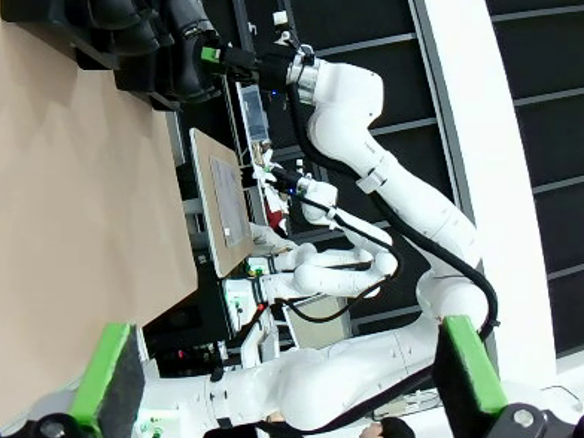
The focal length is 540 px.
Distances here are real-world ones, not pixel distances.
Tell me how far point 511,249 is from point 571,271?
0.715 m

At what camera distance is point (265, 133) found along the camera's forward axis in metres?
5.324

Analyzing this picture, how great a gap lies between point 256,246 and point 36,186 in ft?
9.228

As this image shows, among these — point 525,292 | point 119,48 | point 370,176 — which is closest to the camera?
point 119,48

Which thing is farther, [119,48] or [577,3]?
[577,3]

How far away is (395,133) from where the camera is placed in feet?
16.725

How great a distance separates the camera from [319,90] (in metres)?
0.937

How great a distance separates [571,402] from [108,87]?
4649 millimetres

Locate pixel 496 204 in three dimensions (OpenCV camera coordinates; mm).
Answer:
(1832, -110, 4595)

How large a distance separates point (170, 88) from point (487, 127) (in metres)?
4.202

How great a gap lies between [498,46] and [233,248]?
359.2 centimetres

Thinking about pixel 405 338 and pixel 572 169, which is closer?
pixel 405 338

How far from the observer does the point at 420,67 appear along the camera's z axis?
5.061m

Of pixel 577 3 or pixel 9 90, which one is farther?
pixel 577 3

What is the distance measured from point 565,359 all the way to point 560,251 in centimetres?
106.8

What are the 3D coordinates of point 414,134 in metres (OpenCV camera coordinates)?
(1.191, -0.806, 5.084)

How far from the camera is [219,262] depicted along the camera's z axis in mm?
2110

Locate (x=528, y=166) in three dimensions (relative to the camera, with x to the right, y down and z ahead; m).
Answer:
(2.189, -0.466, 4.661)

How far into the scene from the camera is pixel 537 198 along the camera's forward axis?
4670 mm

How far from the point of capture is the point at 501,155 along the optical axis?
459.3cm

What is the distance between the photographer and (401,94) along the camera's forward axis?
5.091 metres

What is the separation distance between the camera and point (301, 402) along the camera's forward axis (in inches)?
36.93

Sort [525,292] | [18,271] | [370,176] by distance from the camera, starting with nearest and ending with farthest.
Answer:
[18,271]
[370,176]
[525,292]
